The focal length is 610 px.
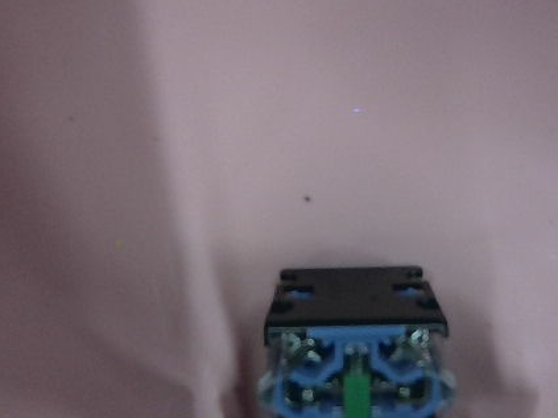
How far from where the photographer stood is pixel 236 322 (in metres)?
0.142

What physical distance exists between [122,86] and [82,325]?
0.181 feet

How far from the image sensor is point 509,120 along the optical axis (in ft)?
0.406

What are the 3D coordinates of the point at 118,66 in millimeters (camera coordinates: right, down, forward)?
(-32, -29, 127)

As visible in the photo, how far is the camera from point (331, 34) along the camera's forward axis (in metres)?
0.122

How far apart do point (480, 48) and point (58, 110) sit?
0.284 feet

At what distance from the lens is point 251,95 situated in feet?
0.417

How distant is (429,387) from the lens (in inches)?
4.46

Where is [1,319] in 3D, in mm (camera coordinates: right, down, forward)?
(-62, 25, 144)

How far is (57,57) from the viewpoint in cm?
12.7

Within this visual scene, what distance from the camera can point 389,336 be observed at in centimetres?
11.2

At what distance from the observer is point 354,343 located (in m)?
0.113

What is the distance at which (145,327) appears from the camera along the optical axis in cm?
14.3

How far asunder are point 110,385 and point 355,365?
0.214ft

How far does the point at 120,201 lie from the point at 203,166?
20 millimetres

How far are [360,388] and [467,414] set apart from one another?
4.6 cm

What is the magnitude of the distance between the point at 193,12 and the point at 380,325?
0.071 meters

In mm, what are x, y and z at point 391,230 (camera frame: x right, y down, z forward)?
(25, 5, 133)
